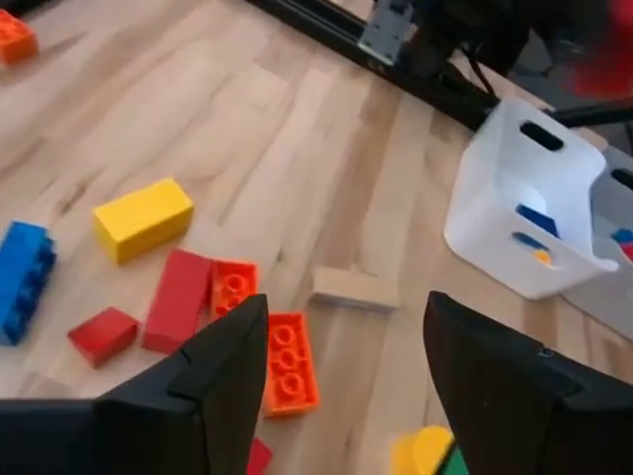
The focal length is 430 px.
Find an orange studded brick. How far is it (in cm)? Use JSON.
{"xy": [286, 362], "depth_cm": 28.5}
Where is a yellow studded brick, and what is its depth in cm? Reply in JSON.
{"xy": [144, 218], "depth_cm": 28.6}
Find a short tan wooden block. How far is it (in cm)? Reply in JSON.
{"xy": [354, 289], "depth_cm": 33.8}
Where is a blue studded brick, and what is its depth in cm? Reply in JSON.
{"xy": [8, 283], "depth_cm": 23.1}
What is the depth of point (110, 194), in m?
0.32
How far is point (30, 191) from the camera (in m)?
0.30
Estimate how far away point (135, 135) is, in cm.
35.7
